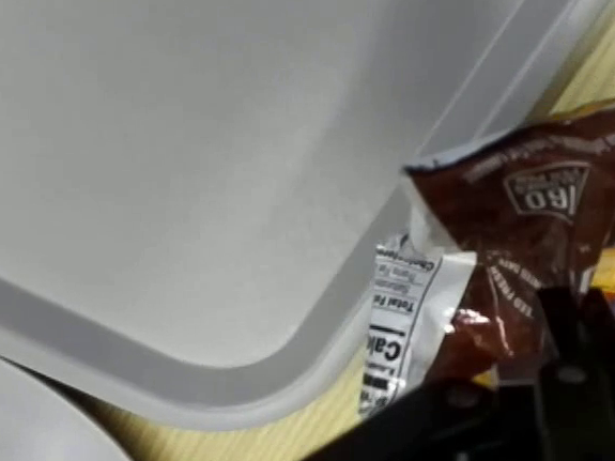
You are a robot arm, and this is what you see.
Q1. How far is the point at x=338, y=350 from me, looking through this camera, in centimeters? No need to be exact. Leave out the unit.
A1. 29

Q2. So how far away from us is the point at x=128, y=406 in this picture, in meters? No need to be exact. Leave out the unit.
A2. 0.31

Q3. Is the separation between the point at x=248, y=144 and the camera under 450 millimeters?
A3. Yes.

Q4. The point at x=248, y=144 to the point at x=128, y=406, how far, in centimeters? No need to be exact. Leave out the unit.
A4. 11

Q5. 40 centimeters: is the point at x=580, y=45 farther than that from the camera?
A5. No.

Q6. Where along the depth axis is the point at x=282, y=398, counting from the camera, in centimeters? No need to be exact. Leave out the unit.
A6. 30

